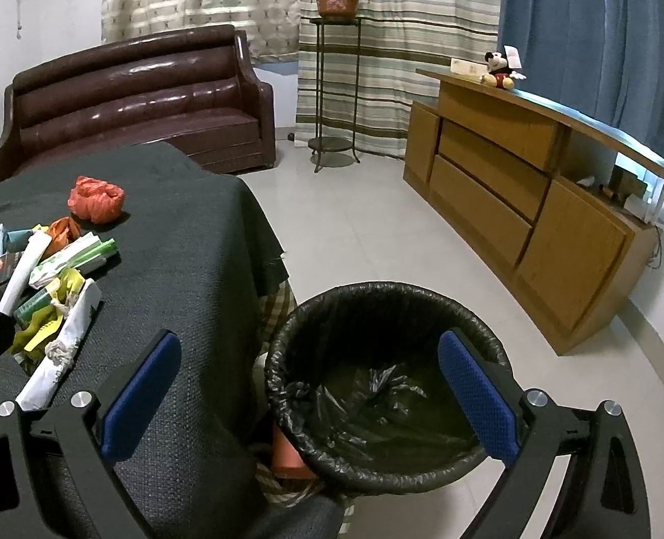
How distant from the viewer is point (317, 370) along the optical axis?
347 mm

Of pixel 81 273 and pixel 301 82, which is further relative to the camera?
pixel 301 82

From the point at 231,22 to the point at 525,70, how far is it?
191.3cm

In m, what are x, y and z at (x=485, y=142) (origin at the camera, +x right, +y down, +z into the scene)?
(0.590, -0.466, 1.018)

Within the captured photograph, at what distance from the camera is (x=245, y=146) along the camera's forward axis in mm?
1654

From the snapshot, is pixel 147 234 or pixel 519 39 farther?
pixel 519 39

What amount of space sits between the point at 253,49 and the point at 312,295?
187.8 cm

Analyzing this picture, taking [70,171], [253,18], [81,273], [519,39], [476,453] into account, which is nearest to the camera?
[81,273]

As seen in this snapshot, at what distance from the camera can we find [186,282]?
0.206 metres

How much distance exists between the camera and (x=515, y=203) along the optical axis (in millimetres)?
948

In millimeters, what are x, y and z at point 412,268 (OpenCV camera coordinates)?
(305, -2, 1165)

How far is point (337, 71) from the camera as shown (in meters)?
1.721

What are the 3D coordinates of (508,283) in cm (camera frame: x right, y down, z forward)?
(66.6, 6.3, 105.4)

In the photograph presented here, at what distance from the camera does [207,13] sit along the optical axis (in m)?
1.508

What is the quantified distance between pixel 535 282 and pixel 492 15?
153.4cm

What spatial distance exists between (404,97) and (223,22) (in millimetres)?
1390

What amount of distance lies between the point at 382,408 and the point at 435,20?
1.965m

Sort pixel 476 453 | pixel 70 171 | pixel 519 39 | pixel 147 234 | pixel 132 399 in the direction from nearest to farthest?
1. pixel 132 399
2. pixel 476 453
3. pixel 147 234
4. pixel 70 171
5. pixel 519 39

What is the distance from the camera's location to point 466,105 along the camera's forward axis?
3.357 feet

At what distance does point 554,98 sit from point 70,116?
9.131 feet

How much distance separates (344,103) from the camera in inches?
72.30

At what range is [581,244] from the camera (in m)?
0.689

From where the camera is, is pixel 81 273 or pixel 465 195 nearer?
pixel 81 273
